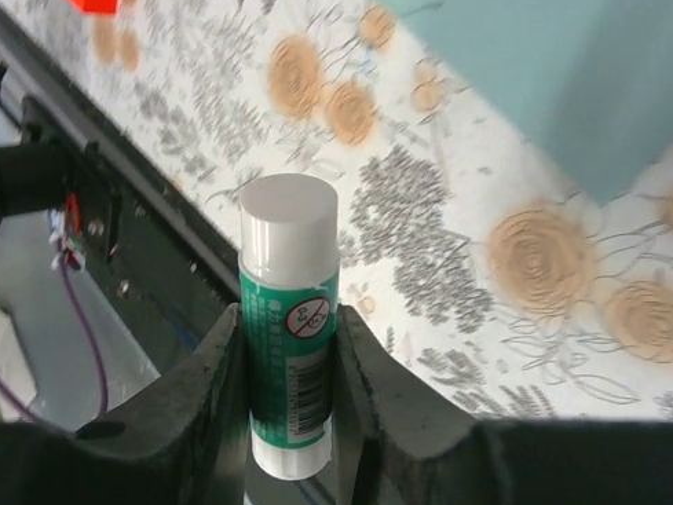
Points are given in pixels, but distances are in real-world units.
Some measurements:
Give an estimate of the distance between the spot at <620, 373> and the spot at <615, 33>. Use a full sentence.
The spot at <615, 33> lies at a distance from the spot at <620, 373> of about 11.1 centimeters.
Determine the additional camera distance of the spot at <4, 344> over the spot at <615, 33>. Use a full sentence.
The depth of the spot at <4, 344> exceeds that of the spot at <615, 33> by 64.8 centimeters.
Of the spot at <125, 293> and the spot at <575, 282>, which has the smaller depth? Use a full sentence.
In the comparison between the spot at <125, 293> and the spot at <575, 282>, the closer to the camera is the spot at <575, 282>.
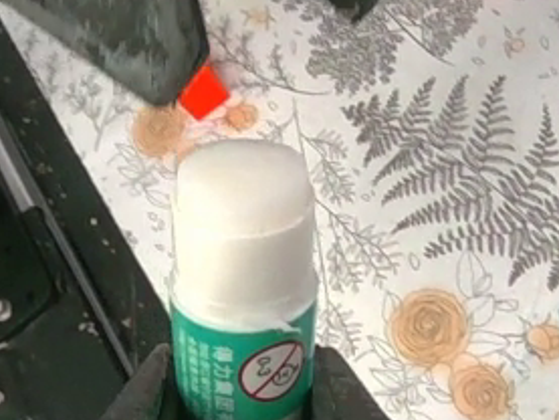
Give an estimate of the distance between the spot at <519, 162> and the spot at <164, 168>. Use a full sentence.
The spot at <164, 168> lies at a distance from the spot at <519, 162> of about 21.0 centimeters.
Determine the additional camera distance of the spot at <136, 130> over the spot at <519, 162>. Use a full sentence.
The depth of the spot at <136, 130> exceeds that of the spot at <519, 162> by 10.3 centimeters.
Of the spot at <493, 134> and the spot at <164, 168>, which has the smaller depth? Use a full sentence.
In the comparison between the spot at <493, 134> and the spot at <164, 168>, the closer to the camera is the spot at <493, 134>.
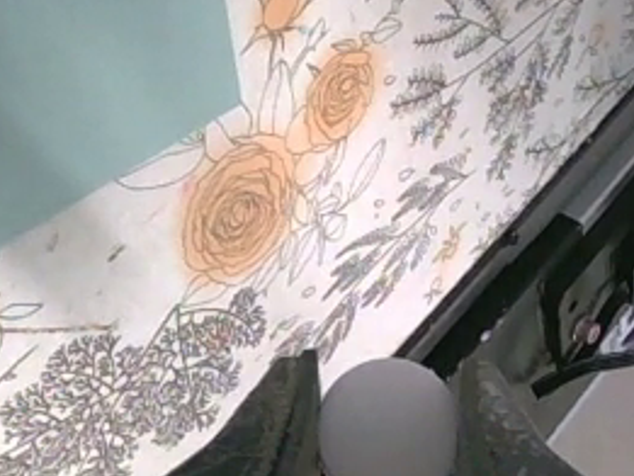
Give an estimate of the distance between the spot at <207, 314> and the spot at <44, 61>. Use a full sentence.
The spot at <44, 61> lies at a distance from the spot at <207, 314> of about 9.3 centimeters.
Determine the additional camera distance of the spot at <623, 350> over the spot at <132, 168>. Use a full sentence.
The depth of the spot at <623, 350> exceeds that of the spot at <132, 168> by 27.0 centimeters.
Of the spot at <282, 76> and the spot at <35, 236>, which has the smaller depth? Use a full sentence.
In the comparison between the spot at <282, 76> and the spot at <35, 236>, the closer to the camera is the spot at <35, 236>.
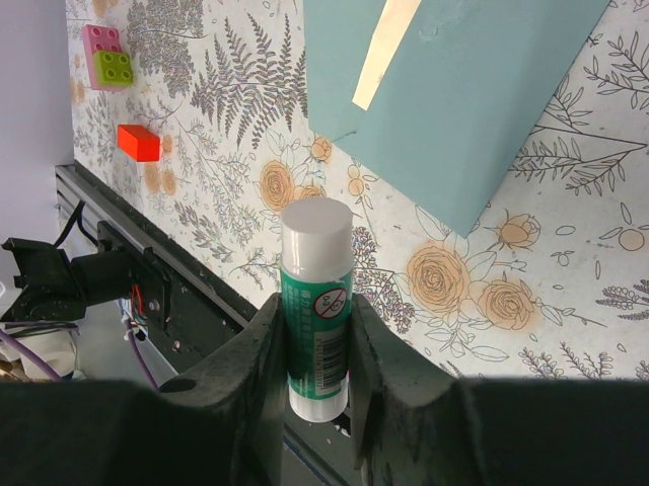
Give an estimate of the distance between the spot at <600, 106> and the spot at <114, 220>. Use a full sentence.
The spot at <114, 220> lies at a distance from the spot at <600, 106> of about 54.2 centimeters.
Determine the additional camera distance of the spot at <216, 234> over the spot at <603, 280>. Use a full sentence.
The depth of the spot at <216, 234> exceeds that of the spot at <603, 280> by 21.8 centimeters.
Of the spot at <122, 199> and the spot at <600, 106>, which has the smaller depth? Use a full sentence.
In the comparison between the spot at <122, 199> and the spot at <600, 106>, the closer to the camera is the spot at <600, 106>.
